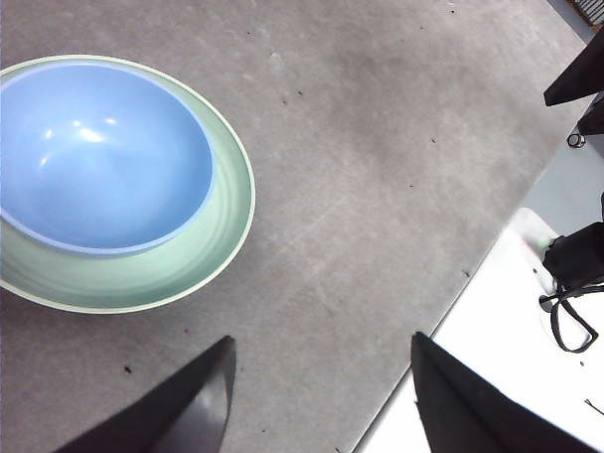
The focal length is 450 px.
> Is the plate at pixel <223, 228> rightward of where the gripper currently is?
Nope.
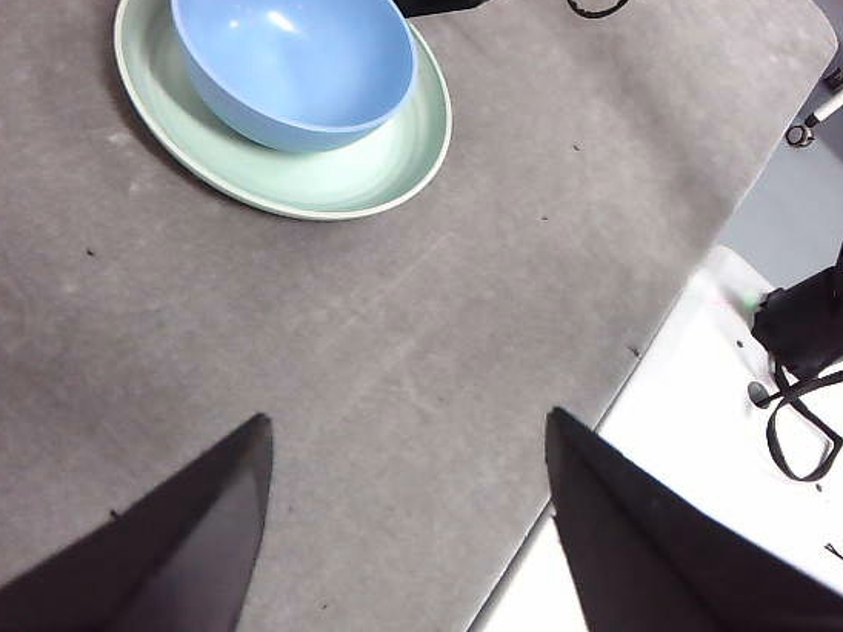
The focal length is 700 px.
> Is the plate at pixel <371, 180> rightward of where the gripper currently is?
Nope.
